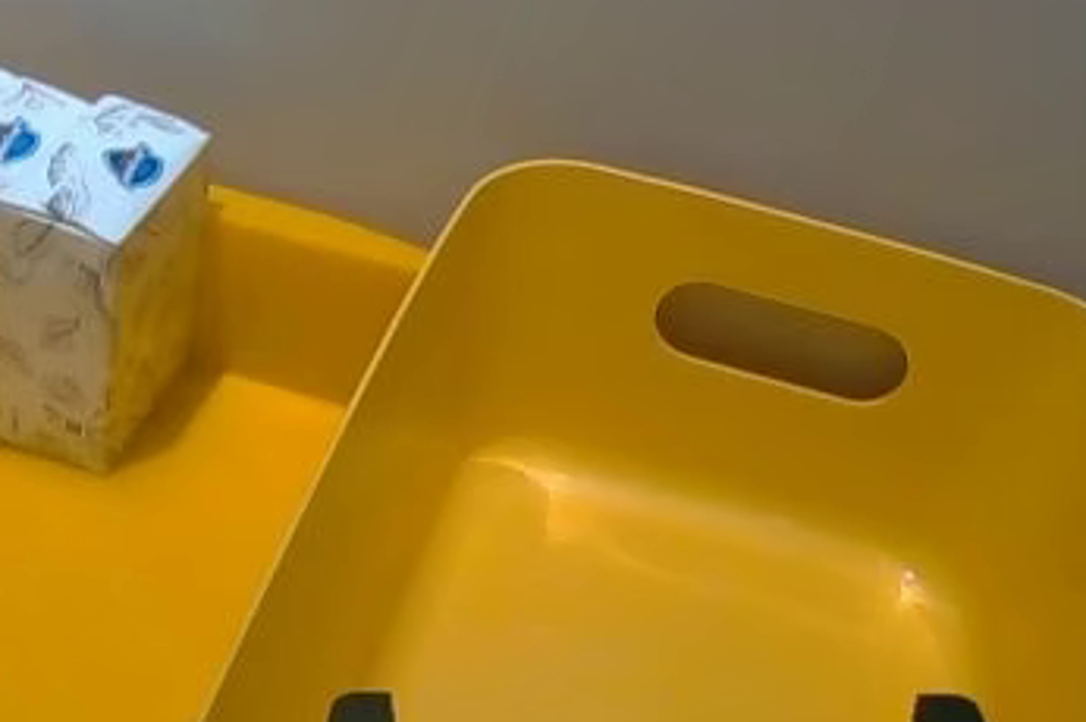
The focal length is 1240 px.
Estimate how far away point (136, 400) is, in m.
0.396
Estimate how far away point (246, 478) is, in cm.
40.8
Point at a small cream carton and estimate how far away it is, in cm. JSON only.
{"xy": [105, 221], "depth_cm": 32.9}
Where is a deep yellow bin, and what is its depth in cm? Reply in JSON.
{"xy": [654, 588], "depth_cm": 41.0}
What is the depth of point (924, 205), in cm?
35.6
